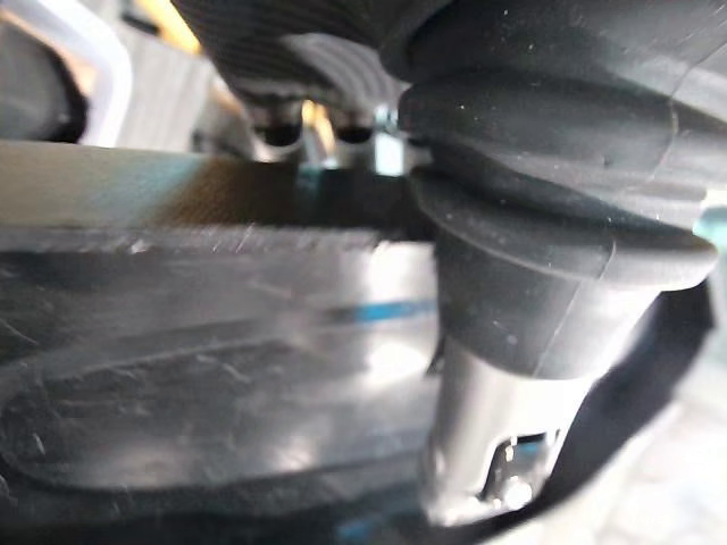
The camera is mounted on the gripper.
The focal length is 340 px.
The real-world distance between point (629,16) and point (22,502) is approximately 22.6 cm.
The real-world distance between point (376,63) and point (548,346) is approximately 7.5 cm.
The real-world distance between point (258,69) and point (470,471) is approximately 12.4 cm.
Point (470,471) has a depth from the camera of 10.4 cm.
